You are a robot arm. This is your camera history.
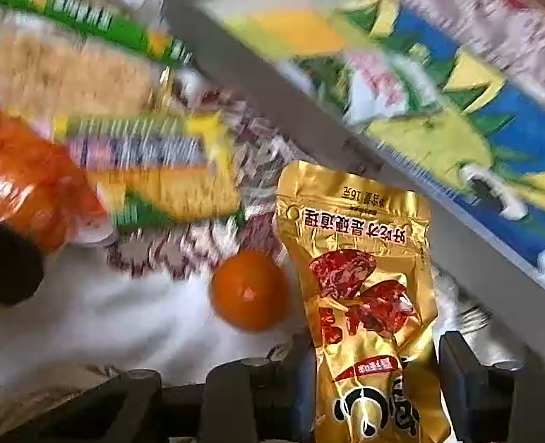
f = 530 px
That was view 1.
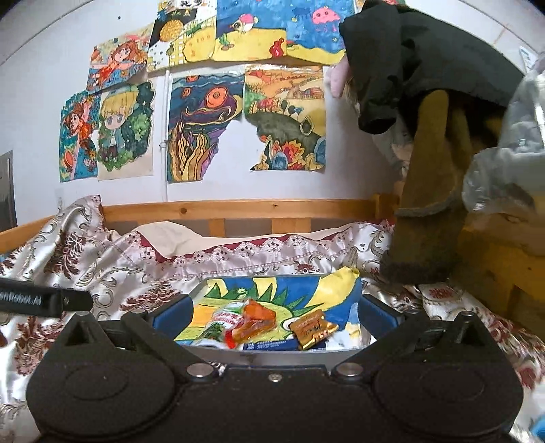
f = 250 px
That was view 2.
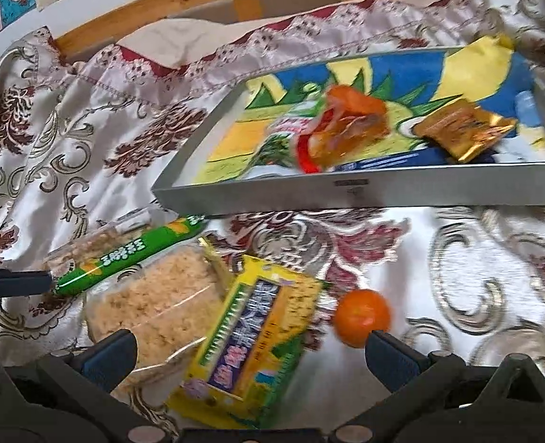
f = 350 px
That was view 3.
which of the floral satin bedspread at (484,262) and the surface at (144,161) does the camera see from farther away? the surface at (144,161)
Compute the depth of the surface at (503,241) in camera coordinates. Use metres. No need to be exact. 0.20 m
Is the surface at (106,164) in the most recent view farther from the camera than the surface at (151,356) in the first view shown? yes
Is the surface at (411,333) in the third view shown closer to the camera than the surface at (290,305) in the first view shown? yes
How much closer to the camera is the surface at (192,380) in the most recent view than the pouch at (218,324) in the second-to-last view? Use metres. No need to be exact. 0.25 m
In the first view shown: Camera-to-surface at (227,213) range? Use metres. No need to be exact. 0.25 m
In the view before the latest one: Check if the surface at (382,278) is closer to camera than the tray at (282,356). no
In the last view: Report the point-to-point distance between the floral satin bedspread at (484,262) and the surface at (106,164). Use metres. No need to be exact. 0.48 m
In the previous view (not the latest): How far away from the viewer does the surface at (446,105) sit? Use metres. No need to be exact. 0.31 m
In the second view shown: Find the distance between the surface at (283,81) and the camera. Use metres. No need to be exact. 0.73 m
